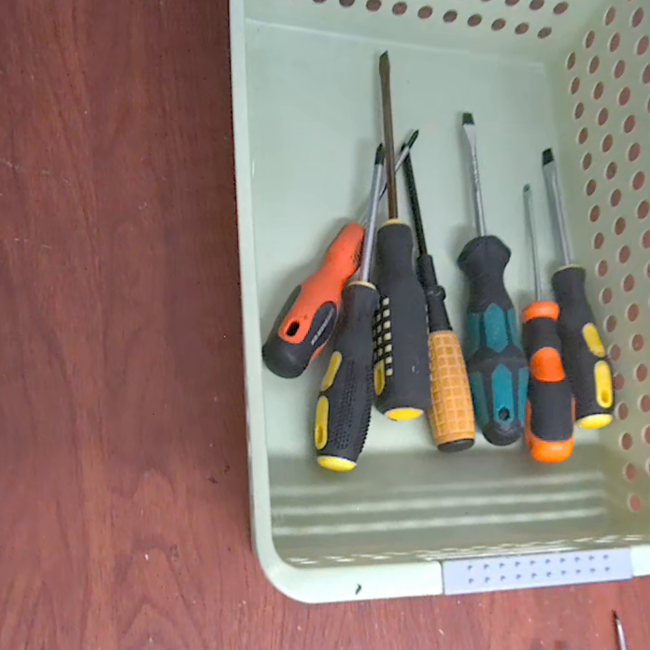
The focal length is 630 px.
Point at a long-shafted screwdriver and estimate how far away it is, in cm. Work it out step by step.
Location: (583, 345)
Endpoints: (544, 149), (599, 427)
Apparent size = sqrt((599 - 544)^2 + (427 - 149)^2) = 283 px
Physical size: about 16.1 cm
Distance = focal length * physical size / apparent size = 630 * 16.1 / 283 = 35.8 cm
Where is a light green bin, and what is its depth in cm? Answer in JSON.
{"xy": [532, 41], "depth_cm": 37.4}
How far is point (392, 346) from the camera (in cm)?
30.2
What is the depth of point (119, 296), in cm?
29.7
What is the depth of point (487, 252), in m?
0.325
